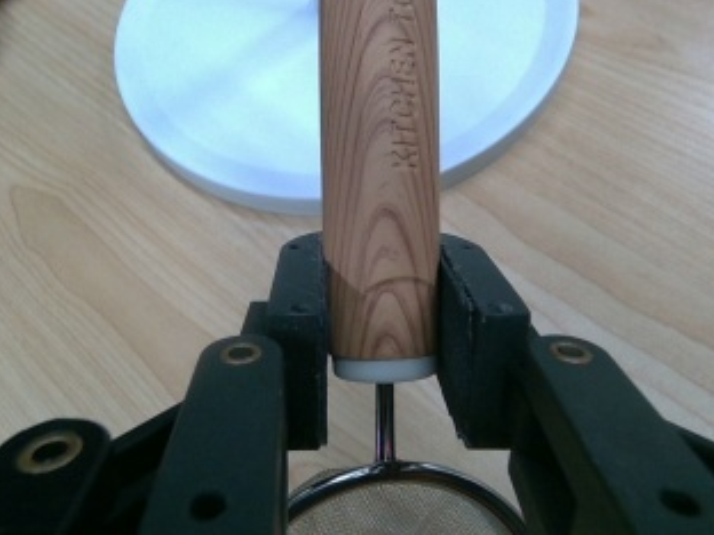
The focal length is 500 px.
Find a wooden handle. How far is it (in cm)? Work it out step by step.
Location: (378, 35)
Opposite edges: (322, 175), (437, 173)
Apparent size = sqrt((437 - 322)**2 + (175 - 173)**2) = 115 px
Real size ~ 2.2 cm
Depth = focal length * real size / apparent size = 500 * 2.2 / 115 = 9.6 cm
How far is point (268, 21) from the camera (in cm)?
22.6
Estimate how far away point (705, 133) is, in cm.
18.8
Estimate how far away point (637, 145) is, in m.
0.19
